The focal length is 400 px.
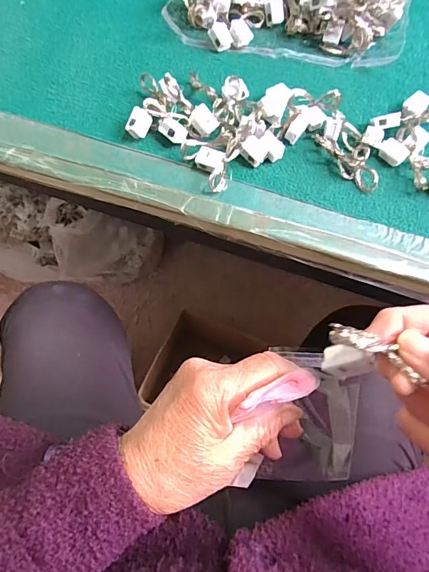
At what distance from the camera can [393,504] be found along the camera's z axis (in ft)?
1.14

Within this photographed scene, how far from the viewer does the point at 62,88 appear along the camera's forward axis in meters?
0.45

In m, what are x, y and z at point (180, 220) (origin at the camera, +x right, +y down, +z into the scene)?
(-0.033, -0.065, 0.398)

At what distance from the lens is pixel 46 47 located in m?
0.47

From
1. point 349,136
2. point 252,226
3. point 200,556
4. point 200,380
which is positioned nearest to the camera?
point 200,380

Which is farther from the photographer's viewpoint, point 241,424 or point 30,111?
point 30,111

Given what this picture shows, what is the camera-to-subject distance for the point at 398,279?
384 mm

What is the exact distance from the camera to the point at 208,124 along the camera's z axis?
16.08 inches

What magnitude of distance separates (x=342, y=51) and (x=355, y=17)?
0.121ft

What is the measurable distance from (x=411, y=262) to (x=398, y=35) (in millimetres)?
321

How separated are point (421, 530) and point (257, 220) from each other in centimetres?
31.0

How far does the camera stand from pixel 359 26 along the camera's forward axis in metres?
0.47

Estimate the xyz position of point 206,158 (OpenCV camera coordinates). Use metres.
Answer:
(-0.008, -0.128, 0.402)

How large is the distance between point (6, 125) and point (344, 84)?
1.253 feet

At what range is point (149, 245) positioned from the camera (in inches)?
34.84

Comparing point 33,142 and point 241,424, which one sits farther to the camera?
point 33,142

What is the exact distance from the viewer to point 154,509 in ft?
0.71

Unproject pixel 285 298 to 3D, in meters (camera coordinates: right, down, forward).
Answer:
(0.169, 0.031, 0.948)

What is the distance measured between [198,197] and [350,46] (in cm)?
29.0

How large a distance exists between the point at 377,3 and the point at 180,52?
9.35 inches

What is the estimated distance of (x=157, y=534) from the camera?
0.28 m

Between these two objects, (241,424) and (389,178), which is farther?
(389,178)

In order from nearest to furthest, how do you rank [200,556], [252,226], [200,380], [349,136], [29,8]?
[200,380]
[200,556]
[252,226]
[349,136]
[29,8]
